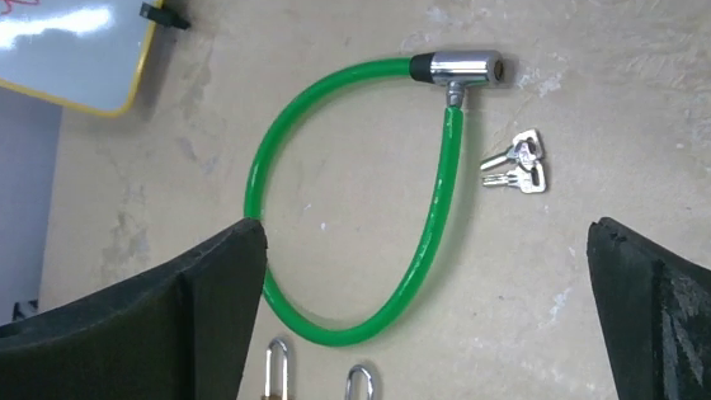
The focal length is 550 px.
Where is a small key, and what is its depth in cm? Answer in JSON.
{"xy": [528, 179], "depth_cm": 31.6}
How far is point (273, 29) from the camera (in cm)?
45.2
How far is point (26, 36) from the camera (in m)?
0.497
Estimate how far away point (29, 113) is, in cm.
67.8
